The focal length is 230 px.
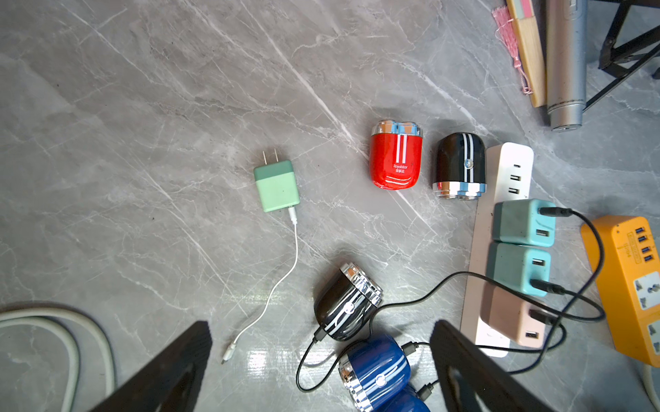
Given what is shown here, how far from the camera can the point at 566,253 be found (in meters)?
0.29

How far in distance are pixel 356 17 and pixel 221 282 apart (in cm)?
33.4

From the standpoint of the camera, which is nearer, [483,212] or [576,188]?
[483,212]

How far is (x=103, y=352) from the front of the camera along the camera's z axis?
24.3 cm

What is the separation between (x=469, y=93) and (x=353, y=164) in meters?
0.17

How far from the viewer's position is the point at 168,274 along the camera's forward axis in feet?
0.84

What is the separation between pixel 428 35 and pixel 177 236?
1.229ft

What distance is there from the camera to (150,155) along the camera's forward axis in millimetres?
258

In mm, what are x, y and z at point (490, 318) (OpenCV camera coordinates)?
(174, 113, 239)

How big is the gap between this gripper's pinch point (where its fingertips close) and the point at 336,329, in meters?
0.16

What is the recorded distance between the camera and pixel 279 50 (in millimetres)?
273

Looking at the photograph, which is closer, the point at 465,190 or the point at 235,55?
the point at 465,190

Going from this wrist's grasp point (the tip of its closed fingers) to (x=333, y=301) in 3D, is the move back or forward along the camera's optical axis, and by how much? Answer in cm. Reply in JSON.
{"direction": "forward", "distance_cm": 14.1}

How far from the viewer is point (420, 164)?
25.6cm

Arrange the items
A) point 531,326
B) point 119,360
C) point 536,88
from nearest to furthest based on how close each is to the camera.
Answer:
point 531,326
point 119,360
point 536,88

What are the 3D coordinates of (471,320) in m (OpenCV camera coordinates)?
(0.170, 0.126, 0.263)

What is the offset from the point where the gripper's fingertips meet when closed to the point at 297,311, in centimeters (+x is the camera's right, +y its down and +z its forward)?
(-2.9, 6.6, 16.8)

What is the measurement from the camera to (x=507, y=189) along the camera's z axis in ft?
0.85

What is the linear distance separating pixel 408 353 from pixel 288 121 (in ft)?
0.91

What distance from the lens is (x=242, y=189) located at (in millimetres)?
264

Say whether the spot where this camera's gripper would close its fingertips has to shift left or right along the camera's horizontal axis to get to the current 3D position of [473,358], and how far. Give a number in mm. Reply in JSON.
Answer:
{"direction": "right", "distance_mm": 49}

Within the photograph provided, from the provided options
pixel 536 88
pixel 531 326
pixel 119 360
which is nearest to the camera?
pixel 531 326

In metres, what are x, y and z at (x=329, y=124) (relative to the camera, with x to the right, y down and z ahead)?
(0.008, -0.087, 0.274)

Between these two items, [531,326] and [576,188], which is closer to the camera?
[531,326]

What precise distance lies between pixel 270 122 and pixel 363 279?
0.19 metres

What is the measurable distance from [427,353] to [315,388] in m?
0.14

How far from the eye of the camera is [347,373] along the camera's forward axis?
0.24m
